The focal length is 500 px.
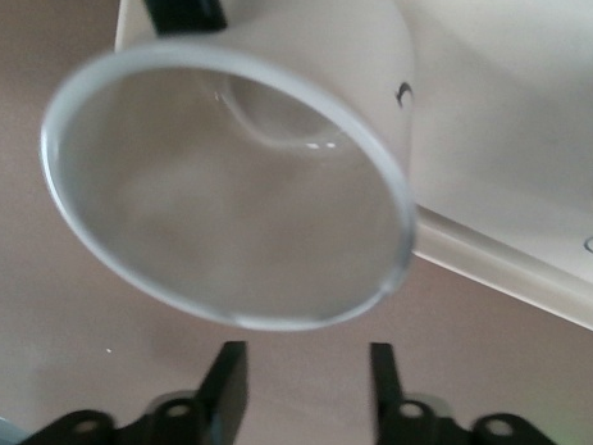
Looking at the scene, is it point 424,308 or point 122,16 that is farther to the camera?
point 424,308

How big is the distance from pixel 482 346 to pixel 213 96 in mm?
218

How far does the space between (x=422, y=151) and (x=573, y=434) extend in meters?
0.280

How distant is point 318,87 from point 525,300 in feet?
0.657

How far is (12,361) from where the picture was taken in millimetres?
472

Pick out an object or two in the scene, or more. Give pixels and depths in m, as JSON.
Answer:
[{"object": "tray", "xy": [564, 40], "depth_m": 0.156}, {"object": "white cup", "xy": [322, 28], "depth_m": 0.114}]

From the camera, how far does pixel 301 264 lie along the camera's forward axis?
16.3cm

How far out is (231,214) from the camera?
0.176 m

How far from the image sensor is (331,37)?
0.113 m

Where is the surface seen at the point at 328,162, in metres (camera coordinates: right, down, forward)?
(0.013, -0.024, 0.194)

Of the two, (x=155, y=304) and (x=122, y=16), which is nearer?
(x=122, y=16)

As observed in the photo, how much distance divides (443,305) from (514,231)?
0.069 meters

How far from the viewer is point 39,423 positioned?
597 mm

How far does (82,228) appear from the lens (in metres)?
0.142

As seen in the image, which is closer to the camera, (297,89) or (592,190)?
(297,89)

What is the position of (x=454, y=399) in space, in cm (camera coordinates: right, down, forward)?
(11.2, 12.5, 34.9)

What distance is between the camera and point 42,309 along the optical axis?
383mm

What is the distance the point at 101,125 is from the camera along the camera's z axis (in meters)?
0.132
